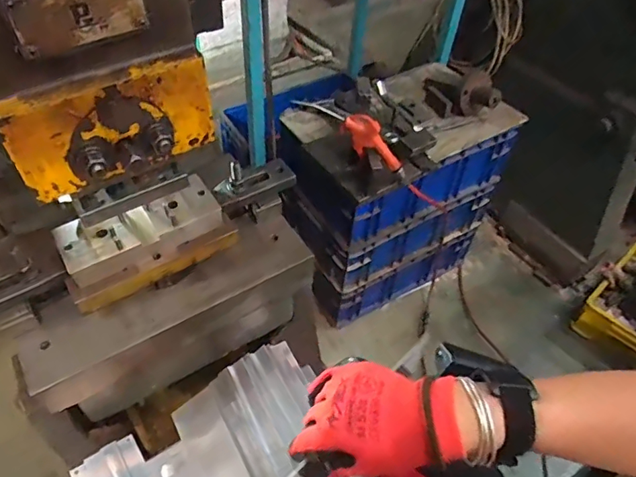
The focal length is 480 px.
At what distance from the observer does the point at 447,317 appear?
1.426 m

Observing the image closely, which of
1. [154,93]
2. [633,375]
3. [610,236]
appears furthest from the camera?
[610,236]

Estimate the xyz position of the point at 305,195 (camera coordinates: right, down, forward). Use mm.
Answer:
(-29, -100, 1119)

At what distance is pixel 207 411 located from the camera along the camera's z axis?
0.621 metres

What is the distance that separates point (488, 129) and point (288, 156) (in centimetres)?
45.8

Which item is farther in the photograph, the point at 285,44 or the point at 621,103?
the point at 285,44

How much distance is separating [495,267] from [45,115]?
1.359m

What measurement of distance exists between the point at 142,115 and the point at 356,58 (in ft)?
4.385

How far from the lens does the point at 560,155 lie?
1437 millimetres

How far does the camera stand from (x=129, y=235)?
0.550 m

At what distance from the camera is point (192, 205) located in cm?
59.4

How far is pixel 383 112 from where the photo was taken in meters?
1.061

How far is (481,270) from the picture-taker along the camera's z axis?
1.462 metres

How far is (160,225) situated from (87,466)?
12.13 inches

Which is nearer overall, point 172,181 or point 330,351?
point 172,181

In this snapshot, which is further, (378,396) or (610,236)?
(610,236)

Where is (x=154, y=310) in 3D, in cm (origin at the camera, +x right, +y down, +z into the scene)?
(-19.3, 8.4, 55.8)

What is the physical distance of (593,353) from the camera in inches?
51.83

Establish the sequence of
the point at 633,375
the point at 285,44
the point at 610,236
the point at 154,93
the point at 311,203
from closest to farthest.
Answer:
the point at 633,375
the point at 154,93
the point at 311,203
the point at 610,236
the point at 285,44

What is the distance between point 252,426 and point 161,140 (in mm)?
373

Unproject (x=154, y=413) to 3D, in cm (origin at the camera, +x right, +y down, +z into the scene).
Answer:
(-37.8, 40.5, 109.7)

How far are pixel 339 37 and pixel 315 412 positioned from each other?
191.6 cm

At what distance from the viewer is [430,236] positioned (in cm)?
127.8
